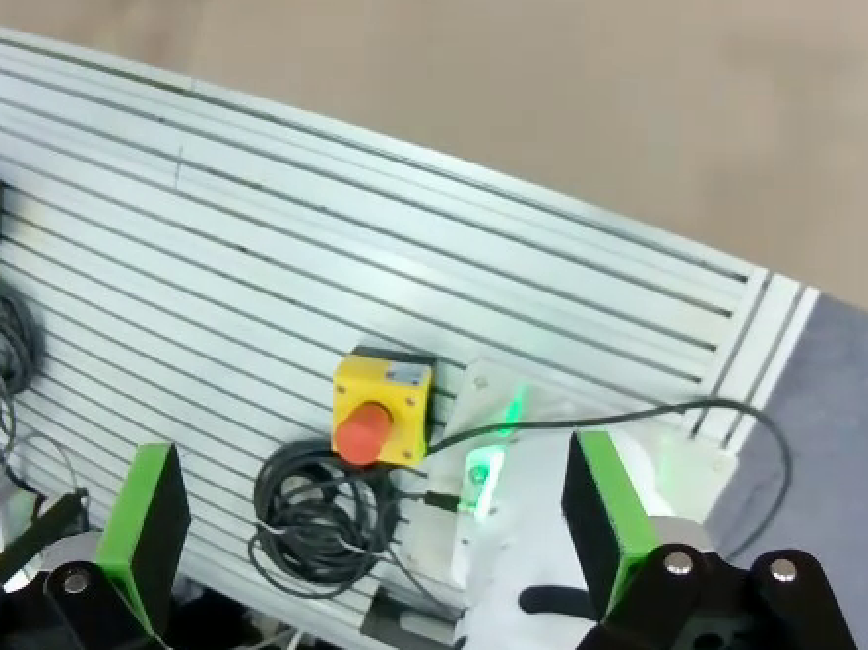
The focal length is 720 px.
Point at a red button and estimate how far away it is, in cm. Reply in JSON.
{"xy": [361, 434], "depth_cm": 52.0}
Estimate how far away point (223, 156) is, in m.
0.596
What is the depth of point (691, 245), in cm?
48.9
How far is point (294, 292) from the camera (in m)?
0.615
